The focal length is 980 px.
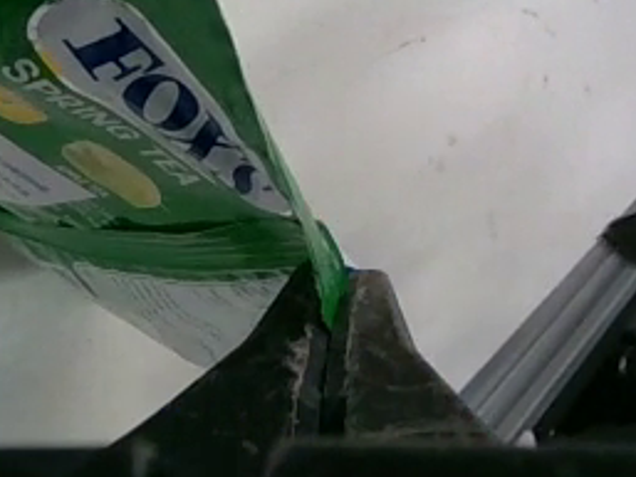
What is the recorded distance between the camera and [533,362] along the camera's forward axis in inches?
18.99

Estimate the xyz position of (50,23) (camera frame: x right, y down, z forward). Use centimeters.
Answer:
(-3.3, -2.7, 12.3)

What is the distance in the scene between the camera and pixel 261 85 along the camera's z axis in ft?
1.104

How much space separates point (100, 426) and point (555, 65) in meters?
0.328

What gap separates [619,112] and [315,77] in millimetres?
290

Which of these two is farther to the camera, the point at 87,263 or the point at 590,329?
the point at 590,329

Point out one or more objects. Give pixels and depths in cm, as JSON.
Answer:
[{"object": "shiny green-yellow foil bag", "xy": [28, 109], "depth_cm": 14.4}]

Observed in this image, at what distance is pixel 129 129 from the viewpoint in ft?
0.442

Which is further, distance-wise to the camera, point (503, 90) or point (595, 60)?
point (595, 60)

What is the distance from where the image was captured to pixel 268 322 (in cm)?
11.8

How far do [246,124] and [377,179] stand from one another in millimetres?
270

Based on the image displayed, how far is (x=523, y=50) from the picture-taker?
0.483m

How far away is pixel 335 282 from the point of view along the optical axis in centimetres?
13.1

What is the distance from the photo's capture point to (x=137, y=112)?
130 mm

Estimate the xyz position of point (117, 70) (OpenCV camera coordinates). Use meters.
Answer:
(-0.025, -0.022, 0.125)

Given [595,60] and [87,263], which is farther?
[595,60]

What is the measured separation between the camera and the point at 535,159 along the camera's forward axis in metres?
0.496

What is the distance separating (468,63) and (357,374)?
14.32 inches
